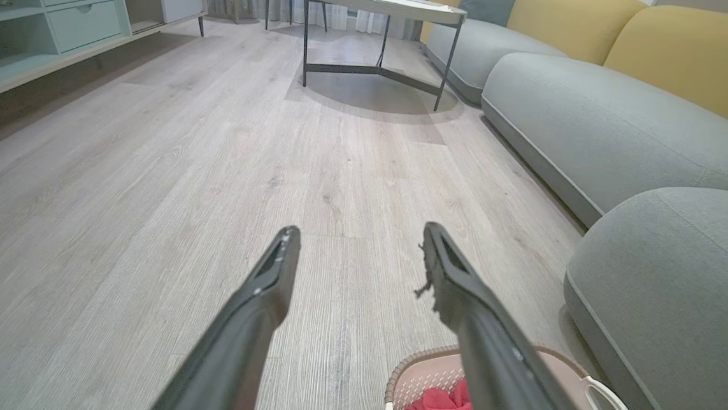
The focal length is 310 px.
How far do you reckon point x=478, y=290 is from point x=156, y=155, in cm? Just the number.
113.0
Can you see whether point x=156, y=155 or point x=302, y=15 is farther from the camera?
point x=302, y=15
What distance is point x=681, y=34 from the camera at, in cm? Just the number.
119.5
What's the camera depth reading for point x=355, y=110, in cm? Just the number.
147.7
